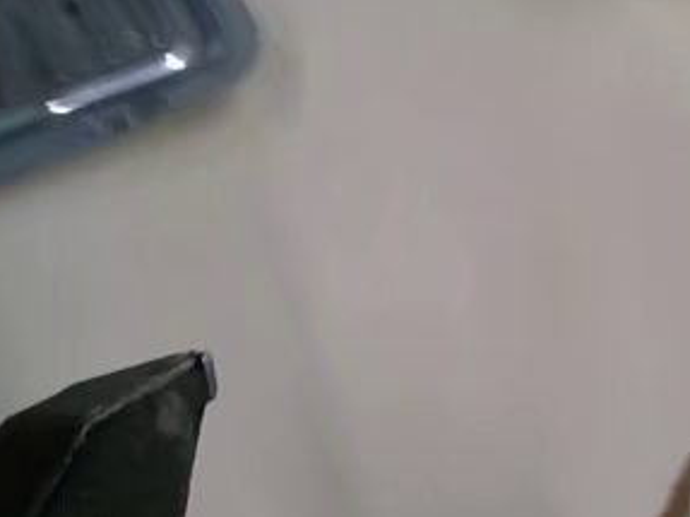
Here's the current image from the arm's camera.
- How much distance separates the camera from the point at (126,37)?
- Its depth is about 0.261 m.
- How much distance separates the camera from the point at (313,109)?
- Its depth is about 0.265 m.
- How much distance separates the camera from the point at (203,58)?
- Its depth is about 0.261 m.
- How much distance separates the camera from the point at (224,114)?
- Its depth is about 0.258 m.
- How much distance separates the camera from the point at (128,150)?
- Its depth is about 0.249 m.
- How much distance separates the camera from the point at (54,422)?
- Its depth is about 0.078 m.
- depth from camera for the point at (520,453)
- About 0.227 m from the camera.
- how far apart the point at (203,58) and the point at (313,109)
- Close to 0.031 m.
